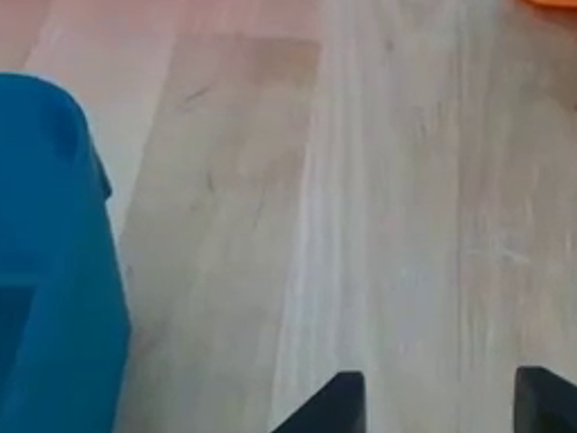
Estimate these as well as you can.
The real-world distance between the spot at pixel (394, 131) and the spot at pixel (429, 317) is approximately 0.066m.
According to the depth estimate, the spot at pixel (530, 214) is 0.206m from the camera.
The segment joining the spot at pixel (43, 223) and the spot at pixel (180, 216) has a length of 0.043m.
